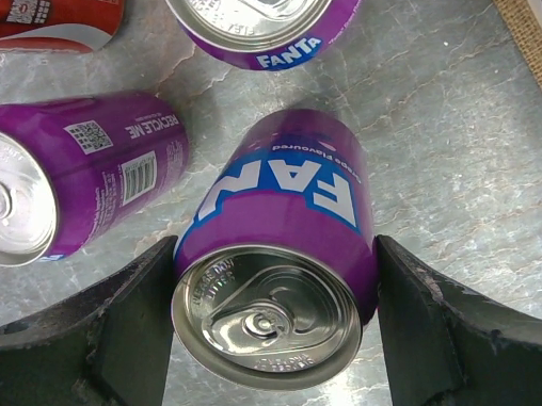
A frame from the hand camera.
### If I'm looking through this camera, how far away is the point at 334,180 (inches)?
5.3 inches

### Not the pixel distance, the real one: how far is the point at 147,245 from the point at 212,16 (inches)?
7.7 inches

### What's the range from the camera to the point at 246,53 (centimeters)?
12.0 centimeters

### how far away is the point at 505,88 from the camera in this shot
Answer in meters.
0.207 meters

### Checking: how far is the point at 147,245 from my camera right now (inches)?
11.1 inches

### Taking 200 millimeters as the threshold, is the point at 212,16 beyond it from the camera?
nope

